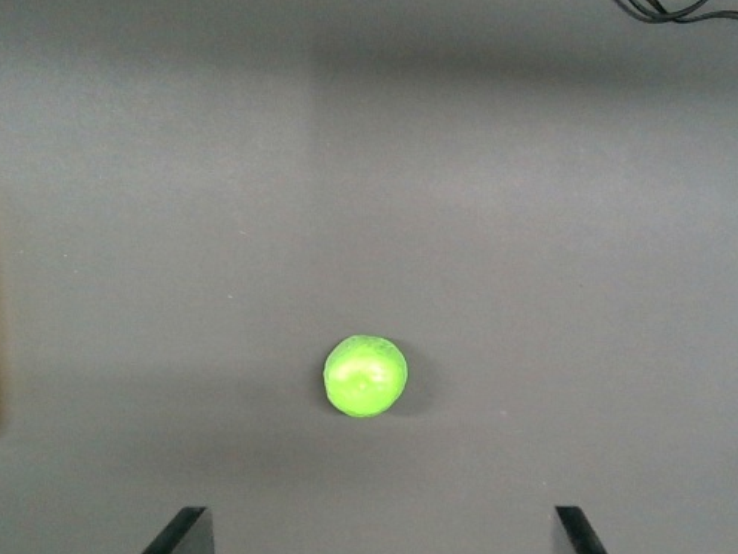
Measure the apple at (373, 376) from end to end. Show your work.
Physical size ~ 7.5 cm
Edges: (323, 376), (408, 376)
Size in the image = 408 - 323 = 85 px
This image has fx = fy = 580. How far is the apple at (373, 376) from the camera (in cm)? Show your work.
Depth = focal length * physical size / size in the image = 580 * 7.5 / 85 = 51.2 cm
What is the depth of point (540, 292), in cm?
55.7
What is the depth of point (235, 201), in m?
0.547
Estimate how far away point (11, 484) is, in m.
0.592
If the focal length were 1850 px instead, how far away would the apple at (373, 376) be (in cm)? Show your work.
Depth = focal length * physical size / size in the image = 1850 * 7.5 / 85 = 163.2 cm
